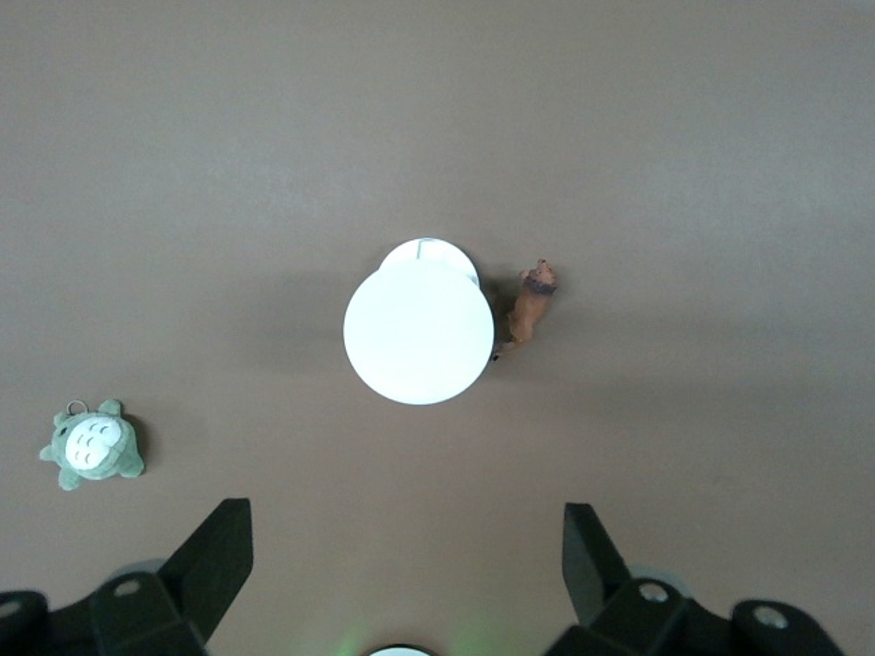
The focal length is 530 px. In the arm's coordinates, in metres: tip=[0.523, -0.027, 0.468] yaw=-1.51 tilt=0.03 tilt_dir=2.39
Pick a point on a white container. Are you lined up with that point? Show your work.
White container: at (417, 336)
Where the gripper would land: (435, 380)
Offset right in the picture ~ -0.013 m
Offset up in the picture ~ 0.034 m
Picture right, in the arm's axes = (cos(yaw), sin(yaw)) = (cos(-1.51), sin(-1.51)) = (0.061, -0.998)
Picture up, in the arm's axes = (-sin(yaw), cos(yaw)) = (0.998, 0.061)
Move = offset right * picture right + offset up * picture up = -0.013 * (0.061, -0.998) + 0.034 * (0.998, 0.061) = (0.033, 0.015) m
Target = tip + move = (0.523, -0.027) + (0.033, 0.015) = (0.556, -0.012) m
Length of the move = sqrt(0.033**2 + 0.015**2) = 0.036 m
Lined up (within 0.02 m)? 0.036 >= 0.02, so no
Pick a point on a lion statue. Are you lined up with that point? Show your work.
Lion statue: at (531, 304)
Where the gripper would land: (435, 380)
Offset right in the picture ~ 0.097 m
Offset up in the picture ~ 0.049 m
Picture right, in the arm's axes = (cos(yaw), sin(yaw)) = (cos(-1.51), sin(-1.51)) = (0.061, -0.998)
Picture up, in the arm's axes = (-sin(yaw), cos(yaw)) = (0.998, 0.061)
Move = offset right * picture right + offset up * picture up = 0.097 * (0.061, -0.998) + 0.049 * (0.998, 0.061) = (0.055, -0.094) m
Target = tip + move = (0.523, -0.027) + (0.055, -0.094) = (0.578, -0.121) m
Length of the move = sqrt(0.055**2 + (-0.094)**2) = 0.109 m
Lined up (within 0.02 m)? 0.109 >= 0.02, so no
